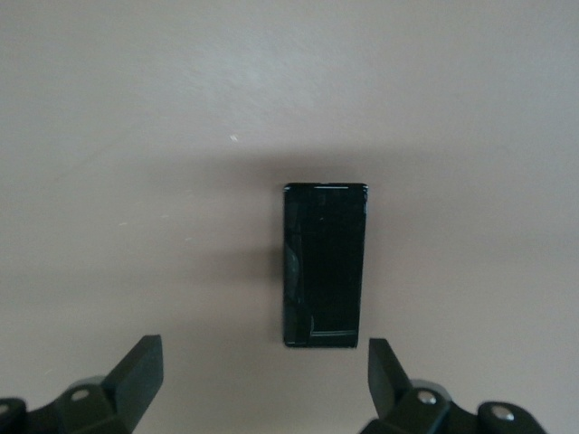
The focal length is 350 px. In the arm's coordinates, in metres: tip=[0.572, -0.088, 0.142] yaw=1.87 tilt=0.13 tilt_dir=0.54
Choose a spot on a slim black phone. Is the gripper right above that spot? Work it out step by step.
Slim black phone: pixel (324, 214)
Spot straight below the gripper: (272, 244)
Error right in the image ≈ 0.044 m
Error up in the image ≈ 0.030 m
Image right, in the arm's axes = (cos(yaw), sin(yaw)) = (cos(1.87), sin(1.87)) = (-0.295, 0.956)
Image up, in the arm's axes = (-sin(yaw), cos(yaw)) = (-0.956, -0.295)
Move = error right * image right + error up * image up = 0.044 * (-0.295, 0.956) + 0.030 * (-0.956, -0.295) = (-0.042, 0.033) m
New position = tip + move = (0.572, -0.088) + (-0.042, 0.033) = (0.530, -0.055) m
Distance to move = sqrt((-0.042)^2 + 0.033^2) = 0.053 m
Lined up (within 0.02 m)? 0.053 >= 0.02, so no
